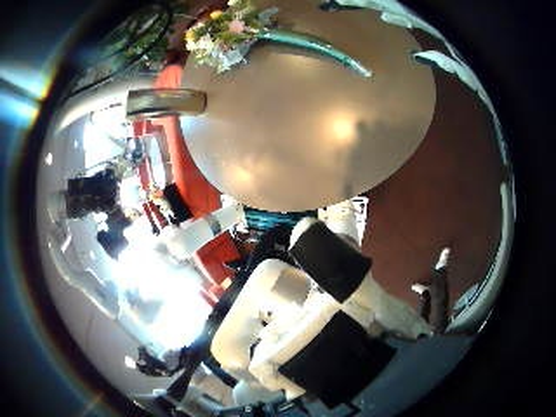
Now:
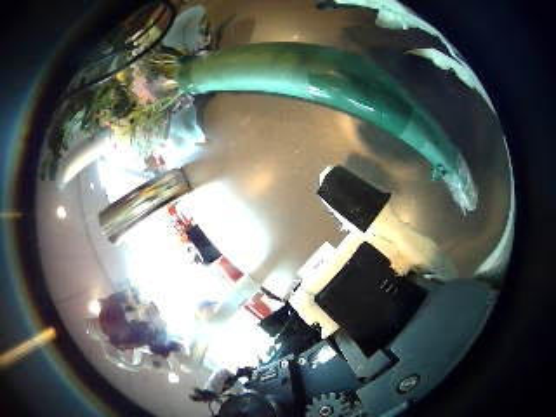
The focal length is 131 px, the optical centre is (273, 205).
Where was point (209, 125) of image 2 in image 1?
[252, 59]
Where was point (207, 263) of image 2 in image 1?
[178, 223]
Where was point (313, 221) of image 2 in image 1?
[303, 89]
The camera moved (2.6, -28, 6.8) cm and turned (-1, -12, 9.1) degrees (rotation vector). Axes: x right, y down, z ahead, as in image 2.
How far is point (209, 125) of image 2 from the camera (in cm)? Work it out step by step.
Match in image 1: (252, 59)
Lens distortion: too large to triangulate
Depth by eye ≈ 15.9 cm
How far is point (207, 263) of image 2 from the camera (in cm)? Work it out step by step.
Match in image 1: (178, 223)
Lens distortion: too large to triangulate
Depth by eye ≈ 97.5 cm
